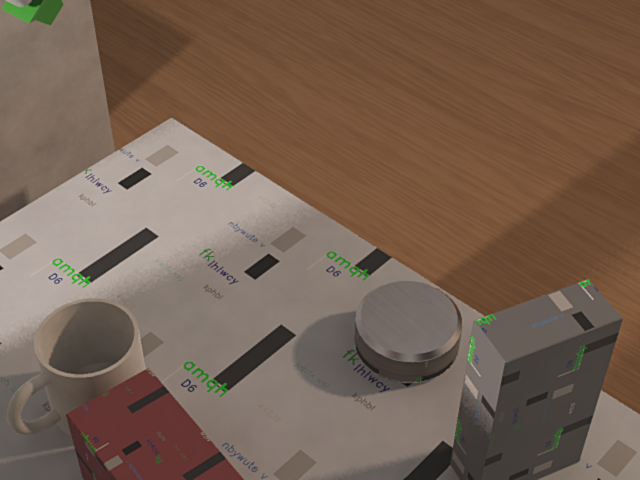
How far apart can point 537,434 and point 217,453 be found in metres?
0.220

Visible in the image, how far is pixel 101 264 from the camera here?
949mm

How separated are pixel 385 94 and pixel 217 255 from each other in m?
1.586

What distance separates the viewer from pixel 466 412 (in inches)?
29.33

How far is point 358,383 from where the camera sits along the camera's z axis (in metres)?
0.857

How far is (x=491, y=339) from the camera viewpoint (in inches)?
26.69

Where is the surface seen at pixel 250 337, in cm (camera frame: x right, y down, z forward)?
(-5.7, 8.0, 89.0)

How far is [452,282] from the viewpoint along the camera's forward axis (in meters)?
2.068

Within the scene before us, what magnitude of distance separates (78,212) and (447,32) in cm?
181.9

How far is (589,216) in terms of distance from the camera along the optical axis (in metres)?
2.201

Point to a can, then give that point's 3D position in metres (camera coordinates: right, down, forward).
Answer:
(407, 331), at (0.069, 0.072, 0.850)

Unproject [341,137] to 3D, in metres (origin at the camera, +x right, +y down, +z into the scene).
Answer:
(0.047, -0.224, 2.375)

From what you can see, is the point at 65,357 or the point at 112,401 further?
the point at 65,357

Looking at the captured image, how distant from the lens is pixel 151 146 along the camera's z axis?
1063 mm

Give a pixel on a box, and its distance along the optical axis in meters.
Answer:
(533, 385), 0.699 meters

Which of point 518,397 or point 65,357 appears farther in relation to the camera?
point 65,357

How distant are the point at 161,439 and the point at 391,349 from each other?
203 mm

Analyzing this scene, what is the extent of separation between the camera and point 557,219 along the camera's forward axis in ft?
7.197

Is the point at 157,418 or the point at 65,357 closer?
the point at 157,418
